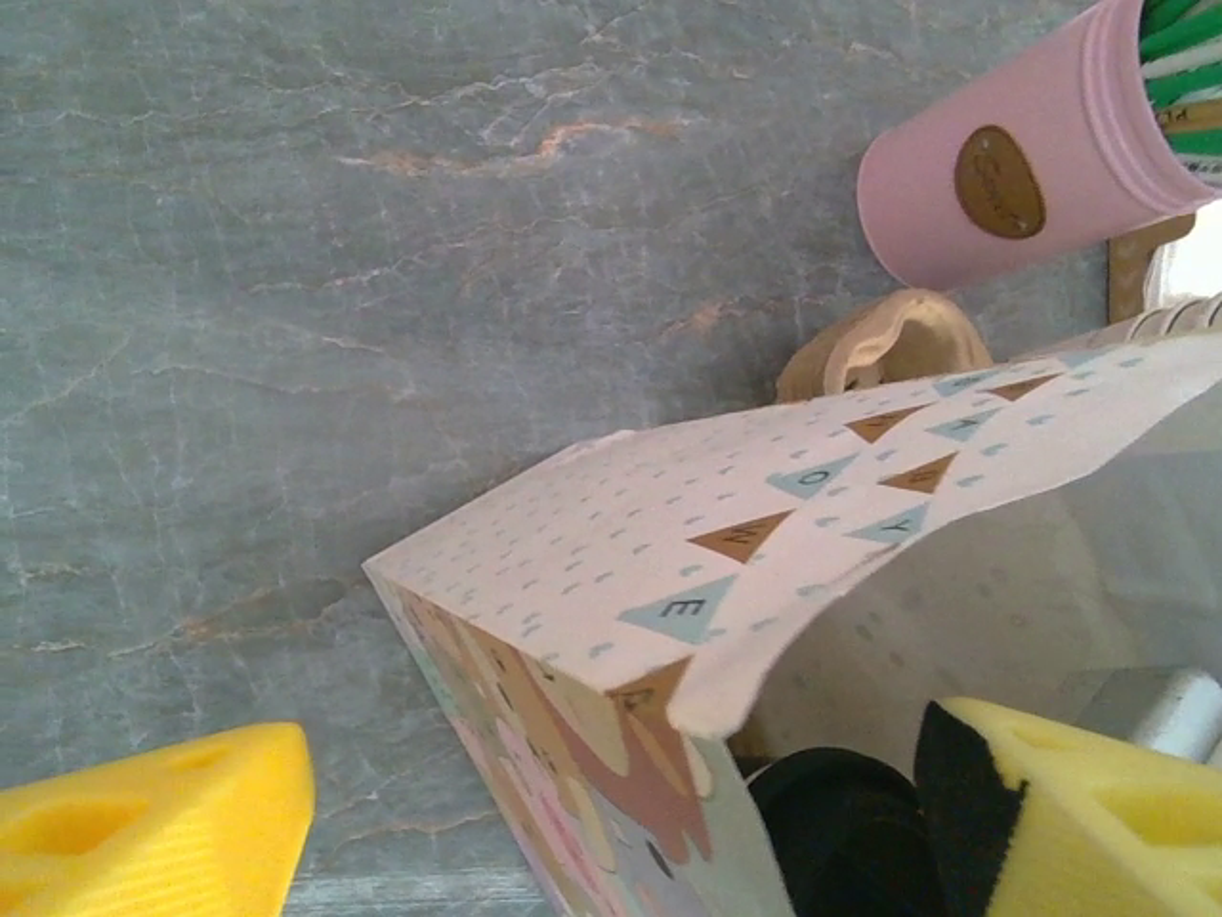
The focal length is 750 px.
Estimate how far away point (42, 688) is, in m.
0.26
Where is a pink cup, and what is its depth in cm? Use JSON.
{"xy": [1051, 144], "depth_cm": 33.2}
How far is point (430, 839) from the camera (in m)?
0.31
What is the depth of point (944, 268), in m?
0.42
